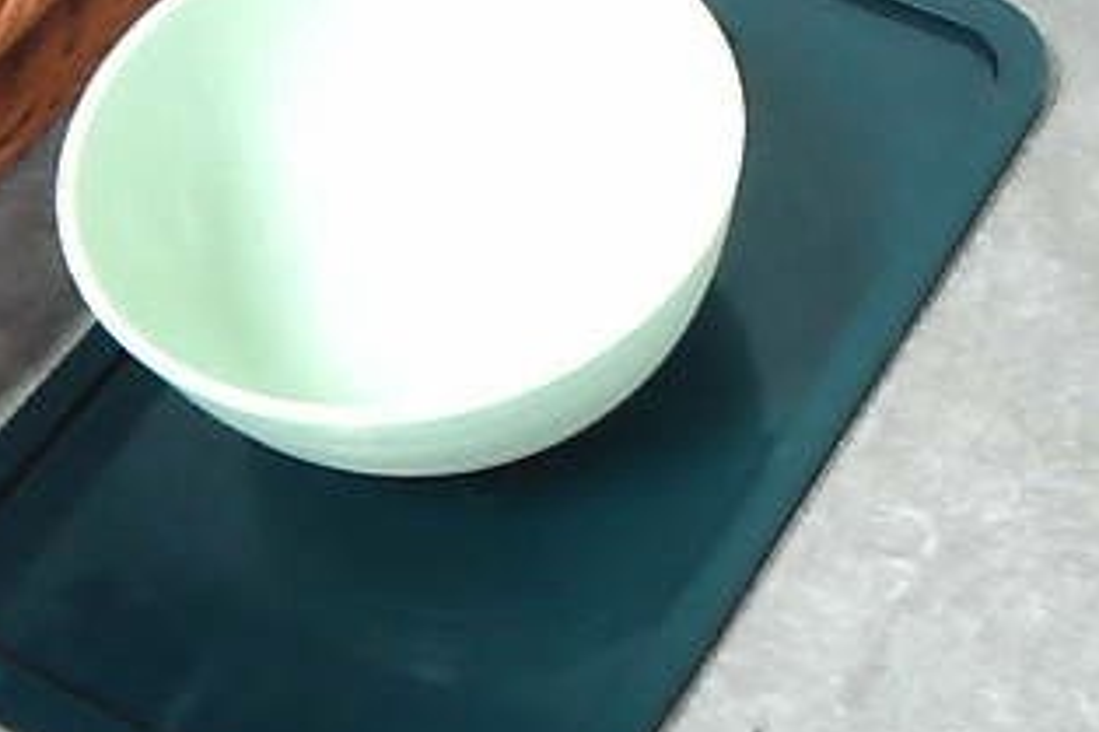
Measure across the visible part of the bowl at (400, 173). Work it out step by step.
True size ≈ 13.0 cm
Opposite edges: (126, 31), (692, 315)
Size in pixels = √((692 - 126)² + (315 - 31)²) = 633 px
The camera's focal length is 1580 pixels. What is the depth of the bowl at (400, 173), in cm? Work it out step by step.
Distance = focal length × true size / size in pixels = 1580 × 13.0 / 633 = 32.4 cm
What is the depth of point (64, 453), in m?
0.352
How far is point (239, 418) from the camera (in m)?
0.286
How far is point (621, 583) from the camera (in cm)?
33.2
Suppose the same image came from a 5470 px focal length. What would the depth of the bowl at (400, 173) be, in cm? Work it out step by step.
Distance = focal length × true size / size in pixels = 5470 × 13.0 / 633 = 112.3 cm
